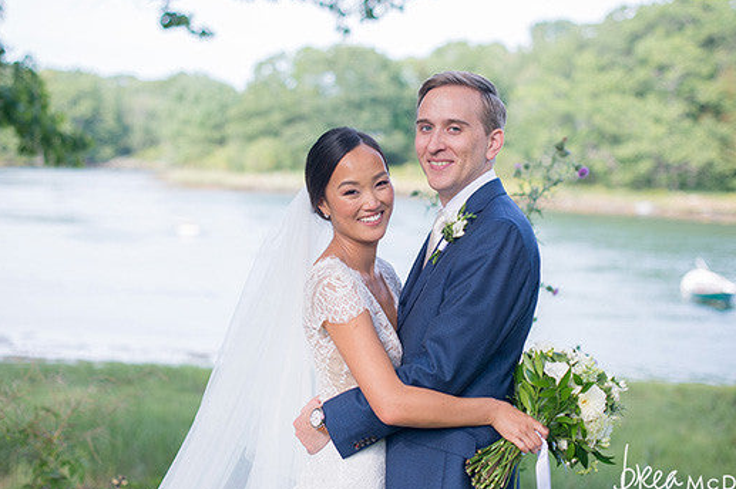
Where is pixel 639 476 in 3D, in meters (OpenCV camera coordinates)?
(1.99, 1.71, 5.62)

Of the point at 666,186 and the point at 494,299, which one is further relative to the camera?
the point at 666,186

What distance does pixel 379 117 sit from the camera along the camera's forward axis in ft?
165

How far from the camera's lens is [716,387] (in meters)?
11.3

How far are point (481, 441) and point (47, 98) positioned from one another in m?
8.17

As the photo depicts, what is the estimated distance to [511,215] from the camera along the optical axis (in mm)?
2434

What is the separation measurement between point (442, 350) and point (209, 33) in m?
5.74

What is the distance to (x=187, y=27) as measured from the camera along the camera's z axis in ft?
23.1

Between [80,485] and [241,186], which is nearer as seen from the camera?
[80,485]

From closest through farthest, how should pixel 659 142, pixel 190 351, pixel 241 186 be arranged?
pixel 190 351 → pixel 659 142 → pixel 241 186

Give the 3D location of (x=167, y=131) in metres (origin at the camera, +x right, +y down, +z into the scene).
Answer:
(-18.90, -10.65, 70.49)

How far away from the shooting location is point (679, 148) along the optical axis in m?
45.5

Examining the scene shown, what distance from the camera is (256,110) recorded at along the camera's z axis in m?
62.6

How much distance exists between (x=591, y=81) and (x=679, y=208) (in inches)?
428

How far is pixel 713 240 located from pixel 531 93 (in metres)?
19.0

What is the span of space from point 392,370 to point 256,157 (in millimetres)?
58066

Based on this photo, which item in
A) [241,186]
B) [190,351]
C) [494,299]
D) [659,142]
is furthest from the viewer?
[241,186]

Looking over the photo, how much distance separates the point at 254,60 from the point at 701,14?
1438 inches

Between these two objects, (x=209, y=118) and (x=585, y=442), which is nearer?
(x=585, y=442)

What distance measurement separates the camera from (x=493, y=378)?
2.46 meters

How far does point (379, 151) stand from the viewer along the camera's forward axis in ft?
8.88

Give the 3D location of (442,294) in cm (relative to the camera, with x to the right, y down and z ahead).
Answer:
(24, 16, 243)

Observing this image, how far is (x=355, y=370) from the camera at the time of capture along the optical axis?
2.39 metres
